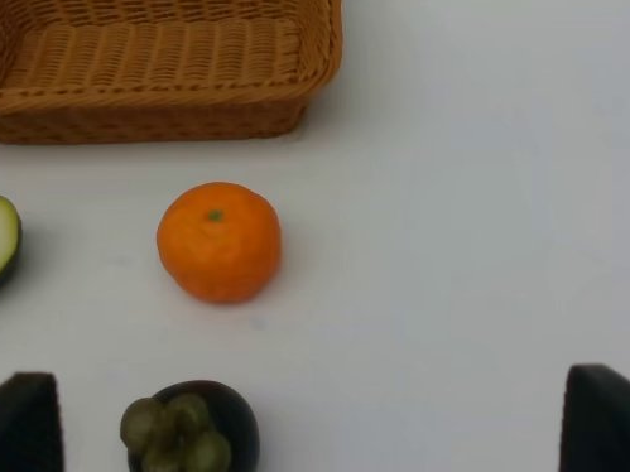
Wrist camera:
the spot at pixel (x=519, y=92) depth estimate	56.8cm.
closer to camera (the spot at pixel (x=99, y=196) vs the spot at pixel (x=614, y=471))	The spot at pixel (x=614, y=471).
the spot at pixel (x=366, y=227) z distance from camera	49.2cm.
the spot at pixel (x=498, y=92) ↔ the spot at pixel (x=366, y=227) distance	16.4cm.
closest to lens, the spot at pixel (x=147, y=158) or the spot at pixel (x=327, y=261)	The spot at pixel (x=327, y=261).
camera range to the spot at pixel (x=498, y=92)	57.0cm.
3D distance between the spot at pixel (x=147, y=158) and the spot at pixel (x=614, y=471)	48.6cm.
